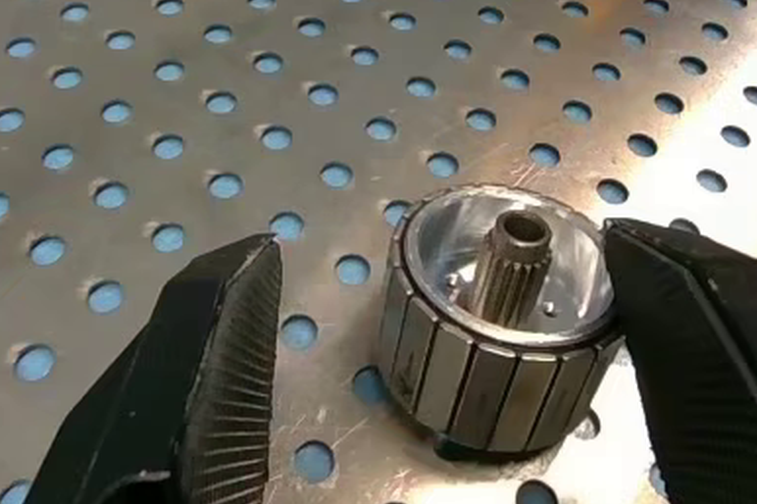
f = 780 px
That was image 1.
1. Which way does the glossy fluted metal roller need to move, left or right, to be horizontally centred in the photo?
left
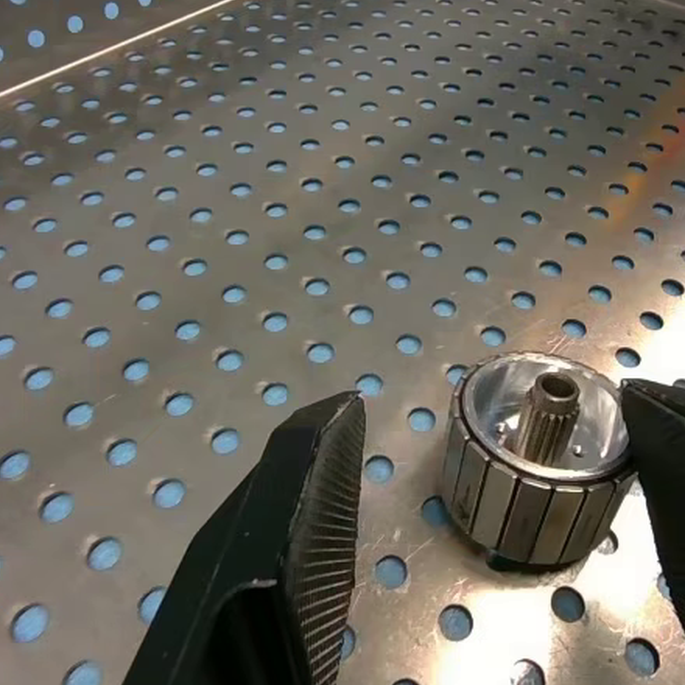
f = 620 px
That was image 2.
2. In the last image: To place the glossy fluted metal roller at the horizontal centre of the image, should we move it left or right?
left
